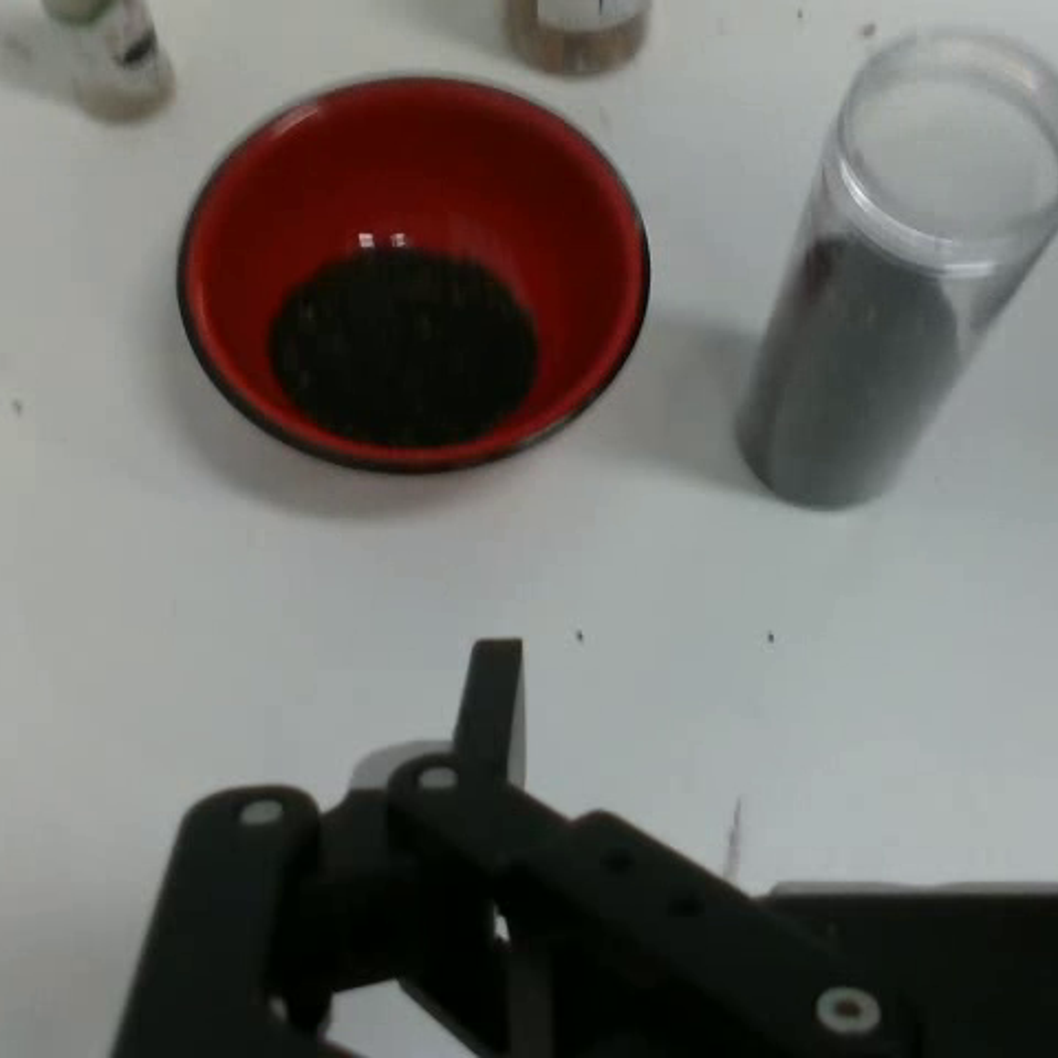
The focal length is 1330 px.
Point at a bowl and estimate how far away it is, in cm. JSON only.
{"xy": [417, 270], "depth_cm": 50.3}
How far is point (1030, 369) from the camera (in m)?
0.511
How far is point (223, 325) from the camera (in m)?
0.450
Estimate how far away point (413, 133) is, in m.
0.483
